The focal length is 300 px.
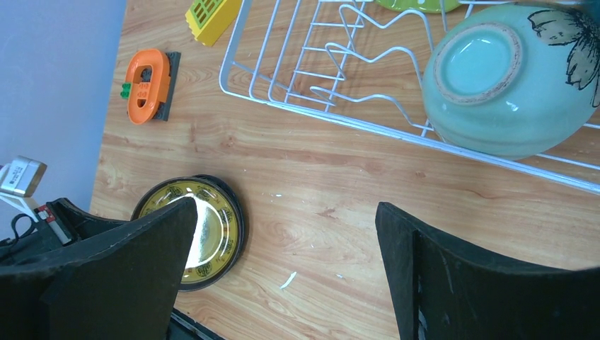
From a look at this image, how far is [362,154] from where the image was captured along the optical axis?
338mm

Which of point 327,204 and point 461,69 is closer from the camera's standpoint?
point 461,69

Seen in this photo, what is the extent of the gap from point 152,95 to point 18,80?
0.288 meters

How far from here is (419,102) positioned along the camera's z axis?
311 mm

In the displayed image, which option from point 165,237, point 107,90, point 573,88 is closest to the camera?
point 165,237

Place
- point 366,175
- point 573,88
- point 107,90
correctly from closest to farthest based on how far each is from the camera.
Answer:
1. point 573,88
2. point 366,175
3. point 107,90

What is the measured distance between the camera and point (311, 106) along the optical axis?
0.383m

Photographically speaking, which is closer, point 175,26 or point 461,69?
point 461,69

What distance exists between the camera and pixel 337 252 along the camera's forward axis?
0.341 metres

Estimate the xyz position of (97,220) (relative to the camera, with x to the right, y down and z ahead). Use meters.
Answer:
(-0.243, 0.064, 0.367)

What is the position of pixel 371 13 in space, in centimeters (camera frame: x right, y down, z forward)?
(8.7, -18.0, 35.2)

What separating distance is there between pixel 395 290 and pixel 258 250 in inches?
12.05

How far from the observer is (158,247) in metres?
0.110

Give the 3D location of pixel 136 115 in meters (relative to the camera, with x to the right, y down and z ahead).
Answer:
(-0.298, -0.098, 0.559)

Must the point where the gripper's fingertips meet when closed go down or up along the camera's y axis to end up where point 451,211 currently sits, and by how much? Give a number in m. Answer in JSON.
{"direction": "down", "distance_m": 0.022}

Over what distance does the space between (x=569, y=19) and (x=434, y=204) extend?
169mm

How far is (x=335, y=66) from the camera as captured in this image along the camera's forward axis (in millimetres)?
371

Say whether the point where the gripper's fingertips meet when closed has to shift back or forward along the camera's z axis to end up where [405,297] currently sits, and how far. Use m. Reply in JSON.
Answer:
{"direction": "back", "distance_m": 0.044}

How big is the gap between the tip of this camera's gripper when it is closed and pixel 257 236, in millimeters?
272

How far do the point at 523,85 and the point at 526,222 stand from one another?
5.13 inches

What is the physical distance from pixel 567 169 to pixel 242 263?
0.364 meters

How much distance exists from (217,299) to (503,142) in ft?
1.311

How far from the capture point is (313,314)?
0.349 metres

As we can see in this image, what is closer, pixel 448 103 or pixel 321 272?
pixel 448 103

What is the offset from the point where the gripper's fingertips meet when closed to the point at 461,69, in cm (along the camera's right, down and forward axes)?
(11.7, -8.5, 5.4)

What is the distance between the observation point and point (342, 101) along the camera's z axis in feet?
1.183

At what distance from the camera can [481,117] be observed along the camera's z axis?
20.0 cm
